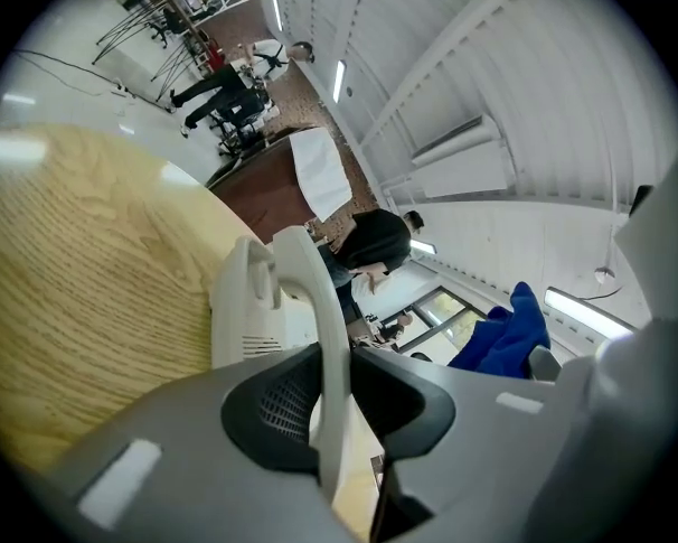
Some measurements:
How far does the camera sit from pixel column 445, row 166? Use a full sentence. The camera sees pixel column 445, row 166 at a depth of 1.72 meters.
From where this photo was taken, how far away is pixel column 444, row 302? Use a full sentence. Pixel column 444, row 302 lies at roughly 3.28 meters from the camera.
dist pixel column 444, row 302 to pixel column 389, row 188? Use a full sentence. The distance of pixel column 444, row 302 from pixel column 389, row 188 is about 2.80 meters.
